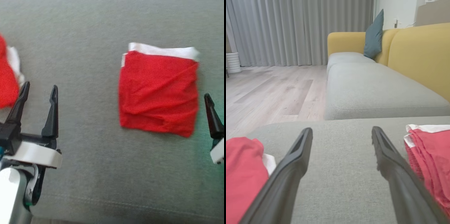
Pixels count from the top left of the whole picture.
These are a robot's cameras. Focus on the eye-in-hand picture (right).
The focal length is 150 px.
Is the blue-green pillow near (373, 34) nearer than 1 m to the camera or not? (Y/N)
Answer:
N
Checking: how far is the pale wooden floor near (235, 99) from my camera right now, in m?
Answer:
1.667 m
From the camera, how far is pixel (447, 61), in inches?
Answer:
29.2 in
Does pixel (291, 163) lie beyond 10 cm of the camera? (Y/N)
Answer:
N
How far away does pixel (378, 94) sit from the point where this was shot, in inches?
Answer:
27.2 in
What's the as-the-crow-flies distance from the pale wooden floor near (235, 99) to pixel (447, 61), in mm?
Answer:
1908 mm
